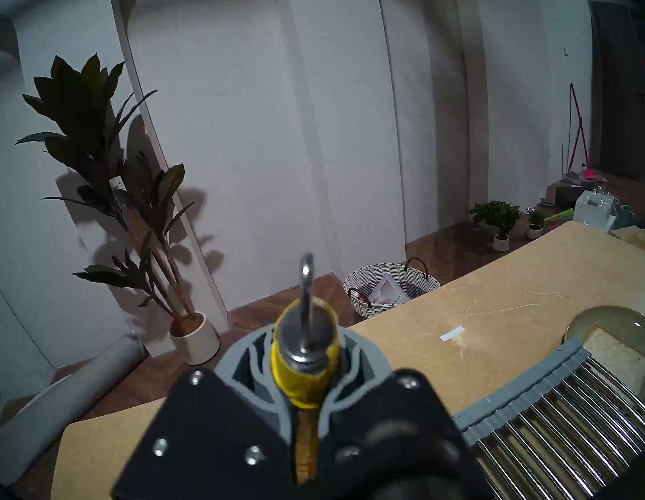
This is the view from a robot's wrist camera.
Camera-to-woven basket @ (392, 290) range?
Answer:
Around 4.3 ft.
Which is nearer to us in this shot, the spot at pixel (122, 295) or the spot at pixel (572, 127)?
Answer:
The spot at pixel (122, 295).
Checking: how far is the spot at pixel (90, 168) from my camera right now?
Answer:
Around 3.0 ft.
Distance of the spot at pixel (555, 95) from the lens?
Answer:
Around 7.6 ft.
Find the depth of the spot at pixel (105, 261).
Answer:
Around 4.2 ft.
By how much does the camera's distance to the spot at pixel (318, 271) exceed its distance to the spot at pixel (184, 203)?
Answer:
Around 1.6 ft.
